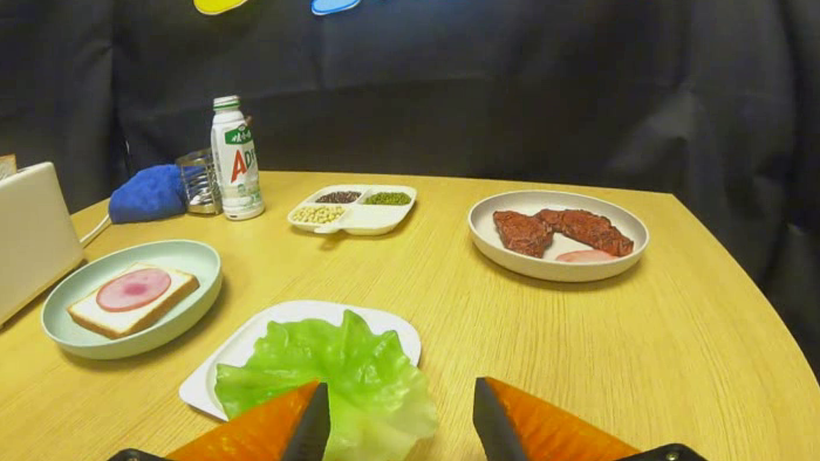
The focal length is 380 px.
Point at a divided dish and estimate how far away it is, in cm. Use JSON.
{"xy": [355, 211], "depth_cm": 51.3}
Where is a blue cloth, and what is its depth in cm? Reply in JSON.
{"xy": [148, 194], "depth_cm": 53.9}
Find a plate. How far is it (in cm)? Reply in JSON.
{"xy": [192, 261], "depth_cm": 37.2}
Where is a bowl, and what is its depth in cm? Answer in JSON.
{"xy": [558, 235], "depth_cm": 41.7}
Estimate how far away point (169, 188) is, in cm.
54.9
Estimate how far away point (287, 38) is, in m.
0.666
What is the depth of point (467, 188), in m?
0.625
